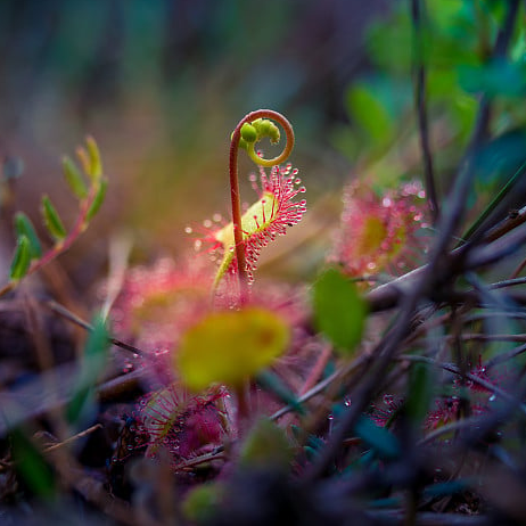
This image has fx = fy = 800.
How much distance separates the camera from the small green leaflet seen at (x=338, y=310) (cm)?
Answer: 6.6
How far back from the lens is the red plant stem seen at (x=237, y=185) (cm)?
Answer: 8.0
